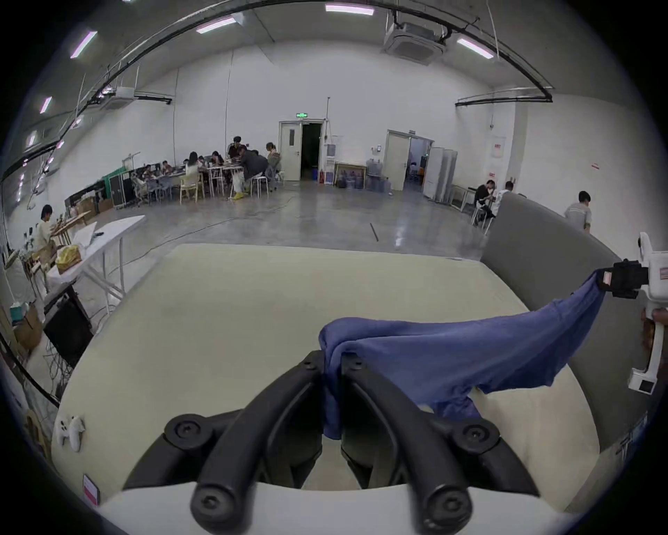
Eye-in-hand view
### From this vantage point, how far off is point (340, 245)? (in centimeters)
Roughly 237.4 centimeters

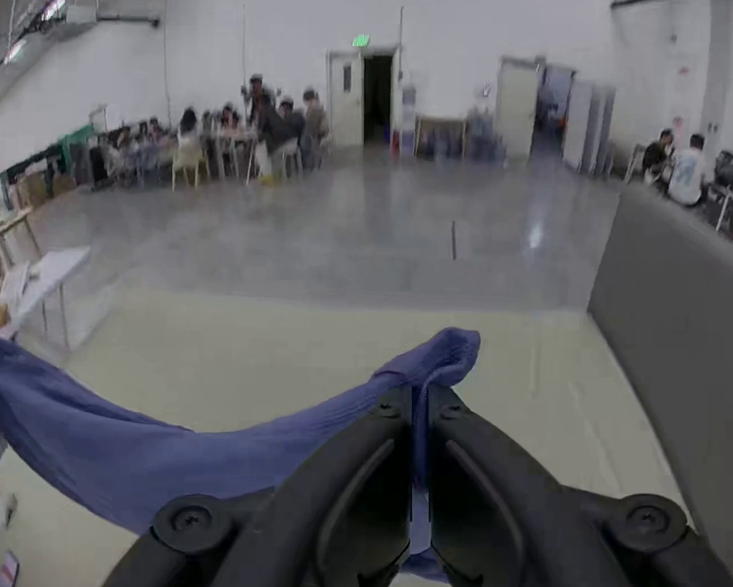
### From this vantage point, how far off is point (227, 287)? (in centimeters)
Roughly 230.1 centimeters

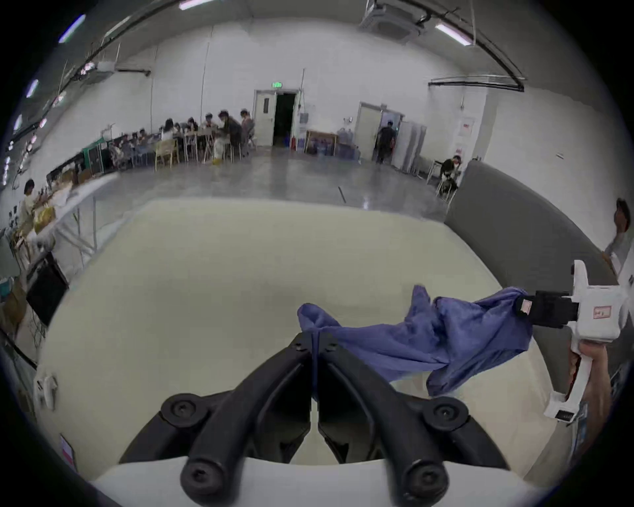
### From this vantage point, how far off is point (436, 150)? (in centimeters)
Roughly 612.5 centimeters

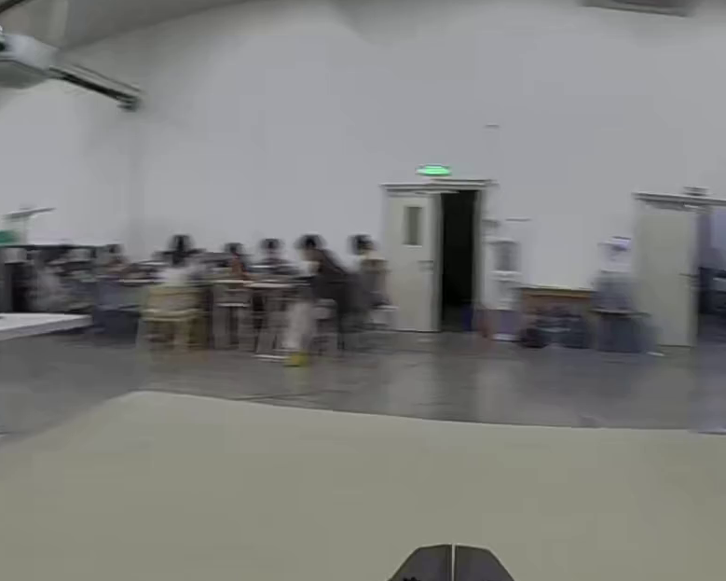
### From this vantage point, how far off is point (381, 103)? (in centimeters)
Roughly 756.1 centimeters

